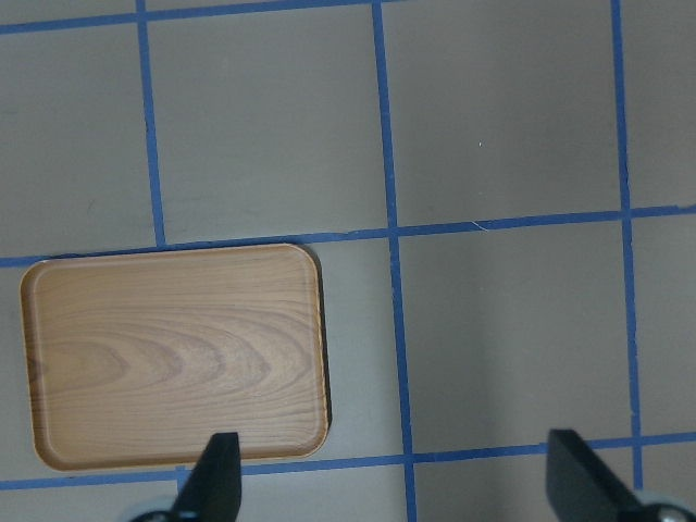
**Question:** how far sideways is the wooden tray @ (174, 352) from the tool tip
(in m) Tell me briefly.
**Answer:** Something like 0.202 m to the left.

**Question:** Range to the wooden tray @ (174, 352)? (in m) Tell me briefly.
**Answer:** I'd say 0.532 m.

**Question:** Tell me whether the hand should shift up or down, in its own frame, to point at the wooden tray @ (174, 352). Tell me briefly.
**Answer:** The gripper should go down.

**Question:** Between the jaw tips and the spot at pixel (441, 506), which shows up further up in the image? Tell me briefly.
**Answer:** The jaw tips are further up in the image.

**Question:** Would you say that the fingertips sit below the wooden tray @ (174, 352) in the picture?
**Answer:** Yes.

